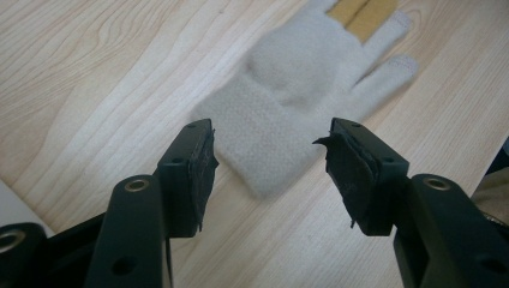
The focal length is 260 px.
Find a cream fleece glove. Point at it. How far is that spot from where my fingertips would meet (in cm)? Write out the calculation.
Where the fingertips would meet: at (278, 158), depth ~ 11.2 cm
Cream fleece glove: at (301, 84), depth ~ 17.0 cm
Ahead = object depth - fingertip depth = 17.0 - 11.2 = 5.8 cm
Right of the fingertips ~ 2.1 cm
Down from the fingertips ~ -4.5 cm
Distance = sqrt(ahead**2 + right**2 + down**2) = sqrt(5.8**2 + 2.1**2 + (-4.5)**2) = 7.6 cm
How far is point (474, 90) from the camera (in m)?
0.213
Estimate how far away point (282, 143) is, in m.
0.165
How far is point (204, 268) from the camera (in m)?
0.155
